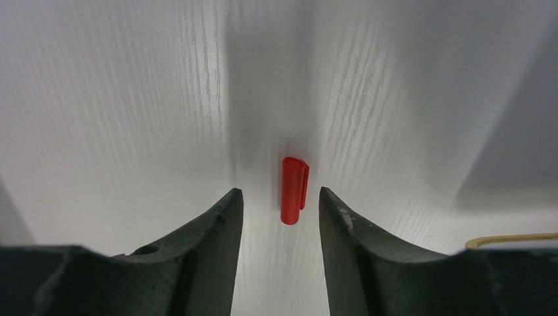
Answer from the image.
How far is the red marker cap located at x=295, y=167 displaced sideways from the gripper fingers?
right by 0.8 cm

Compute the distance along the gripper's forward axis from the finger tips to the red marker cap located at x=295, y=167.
1.1 cm

